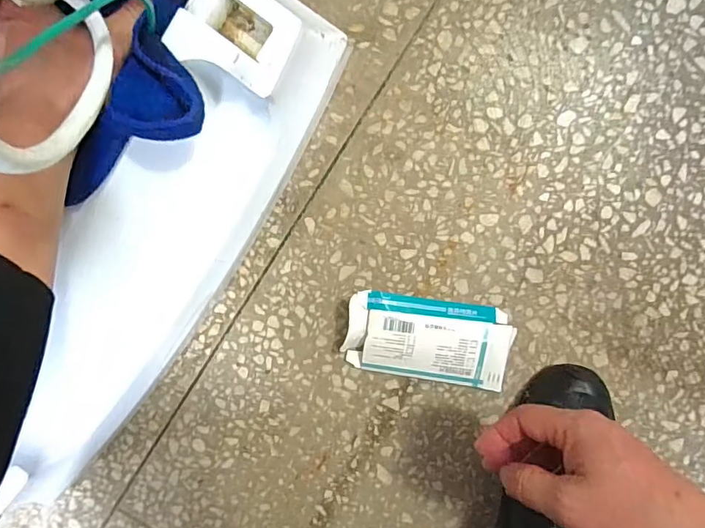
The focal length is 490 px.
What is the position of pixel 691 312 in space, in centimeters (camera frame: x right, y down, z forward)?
(31.0, 4.4, 43.6)

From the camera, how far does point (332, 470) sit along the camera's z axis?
48.2cm

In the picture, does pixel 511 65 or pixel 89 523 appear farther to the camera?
pixel 89 523

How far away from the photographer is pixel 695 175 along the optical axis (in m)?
0.420

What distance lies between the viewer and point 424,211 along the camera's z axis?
441 millimetres

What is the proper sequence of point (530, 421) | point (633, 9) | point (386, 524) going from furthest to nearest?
point (386, 524) → point (633, 9) → point (530, 421)

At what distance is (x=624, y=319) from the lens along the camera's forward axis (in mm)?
441

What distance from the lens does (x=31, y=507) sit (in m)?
0.512

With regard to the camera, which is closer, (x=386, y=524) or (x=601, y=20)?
(x=601, y=20)

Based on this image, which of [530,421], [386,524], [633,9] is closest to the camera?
[530,421]

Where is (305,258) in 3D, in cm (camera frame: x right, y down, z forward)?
(-4.2, -0.5, 45.4)

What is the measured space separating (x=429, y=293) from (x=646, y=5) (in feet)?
0.993

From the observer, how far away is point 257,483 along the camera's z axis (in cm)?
49.0

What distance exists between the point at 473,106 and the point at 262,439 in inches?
14.49

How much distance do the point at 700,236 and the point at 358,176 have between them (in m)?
0.309

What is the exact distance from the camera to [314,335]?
1.522ft

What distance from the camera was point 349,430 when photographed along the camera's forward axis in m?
0.476

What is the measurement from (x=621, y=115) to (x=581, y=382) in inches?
9.25

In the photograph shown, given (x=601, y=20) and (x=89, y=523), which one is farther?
(x=89, y=523)

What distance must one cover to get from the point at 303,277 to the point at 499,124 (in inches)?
8.74

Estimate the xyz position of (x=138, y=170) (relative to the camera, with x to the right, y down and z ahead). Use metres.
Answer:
(-0.153, -0.067, 0.361)

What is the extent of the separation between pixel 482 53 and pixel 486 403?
316 millimetres

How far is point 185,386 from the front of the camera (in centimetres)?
48.2
